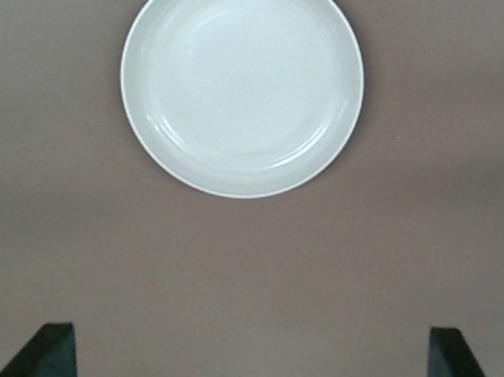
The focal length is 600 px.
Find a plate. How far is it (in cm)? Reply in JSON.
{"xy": [242, 58], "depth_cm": 50.4}
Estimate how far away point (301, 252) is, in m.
0.557
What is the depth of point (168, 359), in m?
0.589
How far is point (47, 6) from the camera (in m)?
0.499
